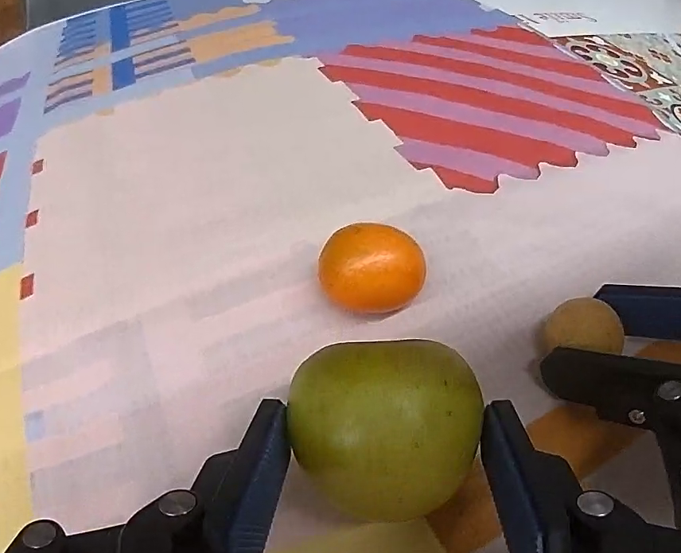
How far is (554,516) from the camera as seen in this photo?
70 mm

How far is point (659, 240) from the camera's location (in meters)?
0.19

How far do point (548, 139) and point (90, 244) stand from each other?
23.7 centimetres

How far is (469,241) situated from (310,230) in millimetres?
65

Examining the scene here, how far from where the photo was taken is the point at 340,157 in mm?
231

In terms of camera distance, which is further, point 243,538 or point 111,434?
point 111,434

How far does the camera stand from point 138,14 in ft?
1.35

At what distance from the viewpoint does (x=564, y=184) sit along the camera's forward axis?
0.22 m

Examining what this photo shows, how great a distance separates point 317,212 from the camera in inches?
8.10

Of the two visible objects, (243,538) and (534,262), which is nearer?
(243,538)

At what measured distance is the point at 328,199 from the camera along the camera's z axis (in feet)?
0.69

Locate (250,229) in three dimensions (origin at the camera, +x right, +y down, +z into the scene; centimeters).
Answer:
(-3.7, -1.9, 20.0)

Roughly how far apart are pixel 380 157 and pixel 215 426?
0.482ft

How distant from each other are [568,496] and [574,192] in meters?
0.18

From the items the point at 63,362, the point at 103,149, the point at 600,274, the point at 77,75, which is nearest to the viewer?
the point at 63,362

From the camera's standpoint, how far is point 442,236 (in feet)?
0.64

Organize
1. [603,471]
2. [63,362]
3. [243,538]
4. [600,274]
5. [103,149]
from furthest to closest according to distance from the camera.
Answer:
[103,149], [600,274], [63,362], [603,471], [243,538]

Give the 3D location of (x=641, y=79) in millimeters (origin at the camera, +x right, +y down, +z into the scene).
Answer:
(236, -160, 314)

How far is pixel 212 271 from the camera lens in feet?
0.61

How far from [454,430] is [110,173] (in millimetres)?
214

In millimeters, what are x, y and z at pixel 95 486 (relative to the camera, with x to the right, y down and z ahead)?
(-78, 64, 129)

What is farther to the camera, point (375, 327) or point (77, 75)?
point (77, 75)

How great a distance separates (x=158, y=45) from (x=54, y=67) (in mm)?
102
